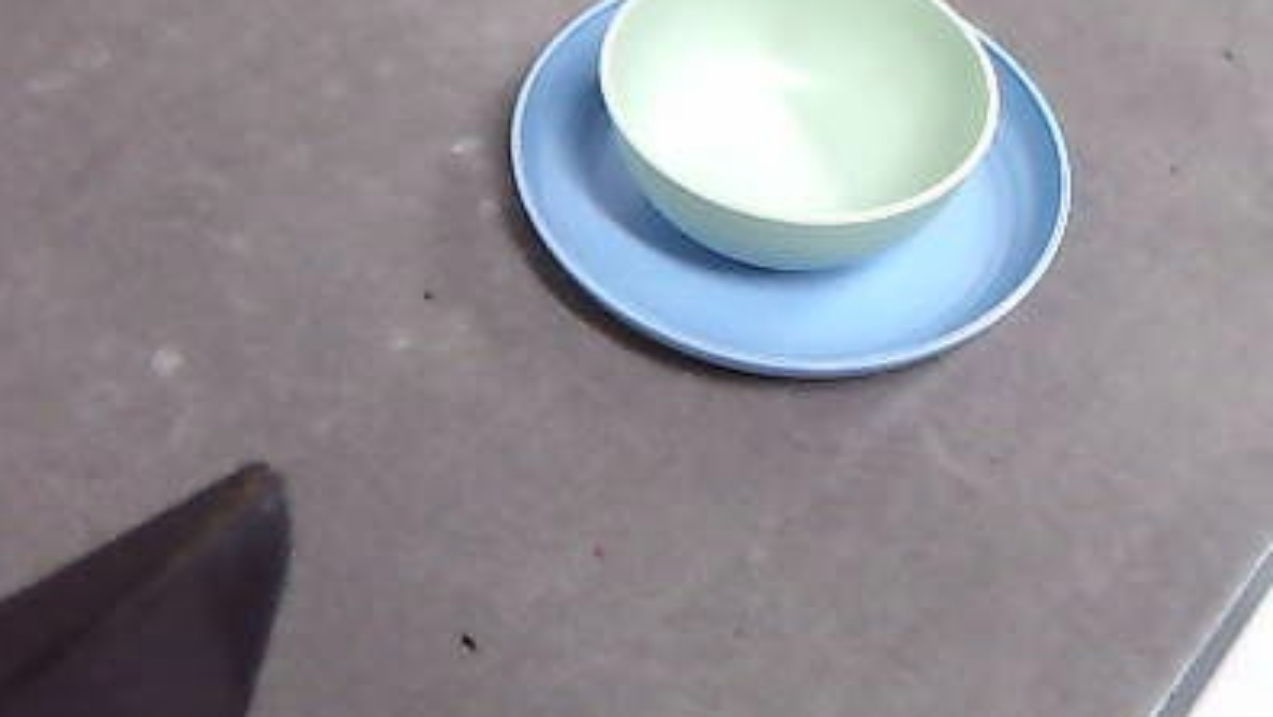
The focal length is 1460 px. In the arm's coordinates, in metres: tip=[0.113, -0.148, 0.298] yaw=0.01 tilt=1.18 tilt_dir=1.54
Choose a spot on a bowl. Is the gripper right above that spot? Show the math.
Bowl: pixel (798, 98)
Where the gripper would land: below the image
Error right in the image ≈ 0.012 m
Error up in the image ≈ 0.356 m
Image right, in the arm's axes = (cos(yaw), sin(yaw)) = (cos(0.01), sin(0.01)) = (1.000, 0.010)
Image up, in the arm's axes = (-sin(yaw), cos(yaw)) = (-0.010, 1.000)
Move = error right × image right + error up × image up = 0.012 × (1.000, 0.010) + 0.356 × (-0.010, 1.000) = (0.008, 0.356) m
New position = tip + move = (0.113, -0.148) + (0.008, 0.356) = (0.121, 0.208) m
Length of the move = √(0.008² + 0.356²) = 0.356 m
Lined up (within 0.02 m)? 0.356 ≥ 0.02, so no
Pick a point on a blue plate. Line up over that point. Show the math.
Blue plate: pixel (898, 307)
Where the gripper would land: below the image
Error right in the image ≈ 0.049 m
Error up in the image ≈ 0.261 m
Image right, in the arm's axes = (cos(yaw), sin(yaw)) = (cos(0.01), sin(0.01)) = (1.000, 0.010)
Image up, in the arm's axes = (-sin(yaw), cos(yaw)) = (-0.010, 1.000)
Move = error right × image right + error up × image up = 0.049 × (1.000, 0.010) + 0.261 × (-0.010, 1.000) = (0.046, 0.261) m
New position = tip + move = (0.113, -0.148) + (0.046, 0.261) = (0.159, 0.113) m
Length of the move = √(0.046² + 0.261²) = 0.265 m
Already lined up (within 0.02 m)? 0.265 ≥ 0.02, so no
